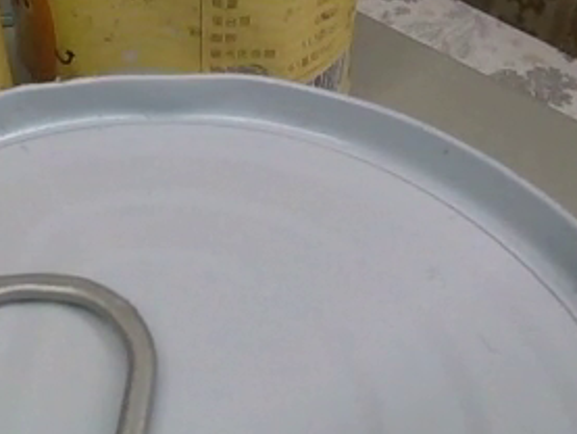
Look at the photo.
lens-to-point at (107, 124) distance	3 inches
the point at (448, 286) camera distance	3 inches
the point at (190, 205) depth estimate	3 inches
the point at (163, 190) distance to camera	3 inches
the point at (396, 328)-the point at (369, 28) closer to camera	the point at (396, 328)
